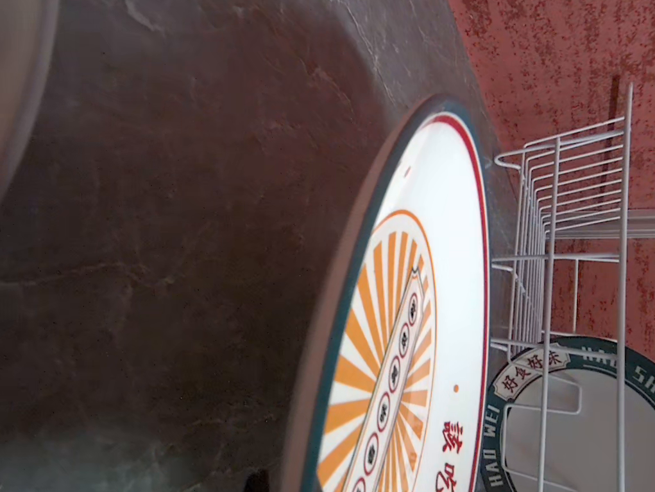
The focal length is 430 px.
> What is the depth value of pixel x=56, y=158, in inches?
Estimated at 3.7 in.
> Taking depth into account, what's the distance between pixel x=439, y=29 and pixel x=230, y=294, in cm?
Around 27.8 cm.
